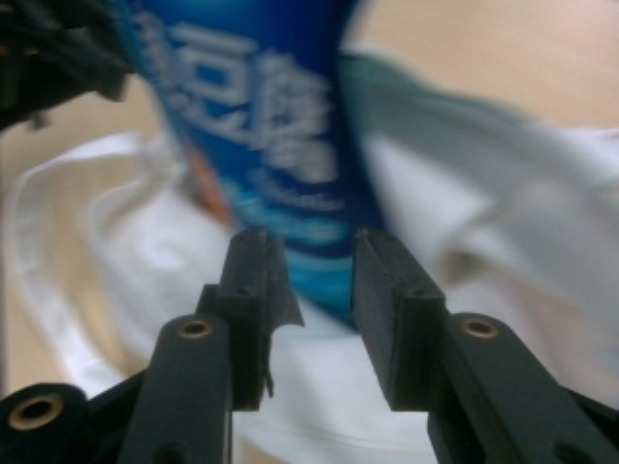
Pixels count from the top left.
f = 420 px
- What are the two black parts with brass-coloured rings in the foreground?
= Gripper fingers
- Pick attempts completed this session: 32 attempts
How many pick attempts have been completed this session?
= A total of 32 pick attempts have been completed this session.
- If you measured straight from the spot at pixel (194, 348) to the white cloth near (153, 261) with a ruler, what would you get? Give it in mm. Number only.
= 235
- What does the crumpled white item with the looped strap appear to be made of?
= Fabric
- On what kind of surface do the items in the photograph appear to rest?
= The items appear to rest on a plain, light tan surface.
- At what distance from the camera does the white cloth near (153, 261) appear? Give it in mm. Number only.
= 280
